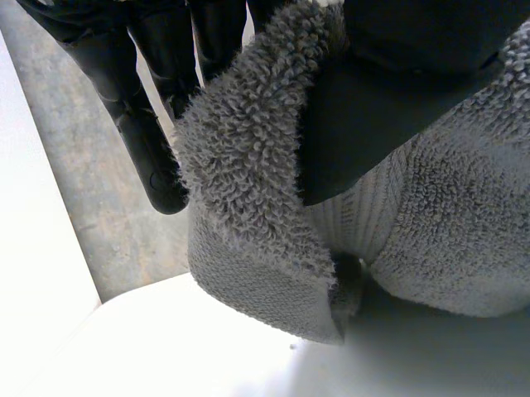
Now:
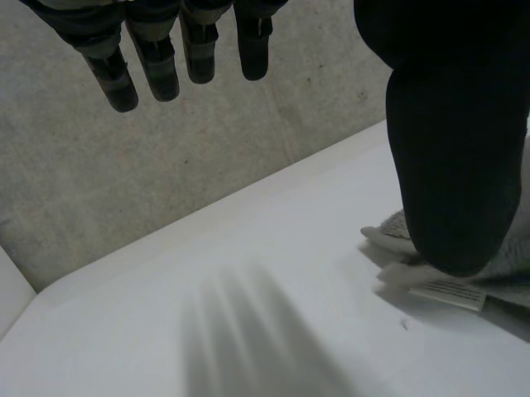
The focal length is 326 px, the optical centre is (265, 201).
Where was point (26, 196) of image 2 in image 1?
[112, 205]
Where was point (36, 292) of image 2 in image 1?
[102, 301]
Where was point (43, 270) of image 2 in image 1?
[112, 280]
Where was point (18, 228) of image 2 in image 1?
[99, 235]
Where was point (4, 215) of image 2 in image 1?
[90, 220]
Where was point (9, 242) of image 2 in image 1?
[89, 247]
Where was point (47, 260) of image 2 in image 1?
[118, 271]
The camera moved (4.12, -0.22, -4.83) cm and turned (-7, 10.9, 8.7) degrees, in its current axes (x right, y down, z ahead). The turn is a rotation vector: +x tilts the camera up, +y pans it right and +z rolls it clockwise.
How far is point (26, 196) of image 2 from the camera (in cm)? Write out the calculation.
Same point in image 1: (112, 205)
Lens distortion: small
Corrected for the turn = (112, 205) rotated by (7, -10.9, -8.7) degrees = (27, 194)
Disparity in y = 194 - 196 = -2 px, too small to triangulate
Depth by eye ≈ 57.6 cm
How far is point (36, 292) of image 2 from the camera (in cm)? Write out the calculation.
Same point in image 1: (102, 301)
Lens distortion: small
Corrected for the turn = (102, 301) rotated by (7, -10.9, -8.7) degrees = (40, 298)
Disparity in y = 298 - 292 = 6 px, too small to triangulate
Depth by eye ≈ 60.9 cm
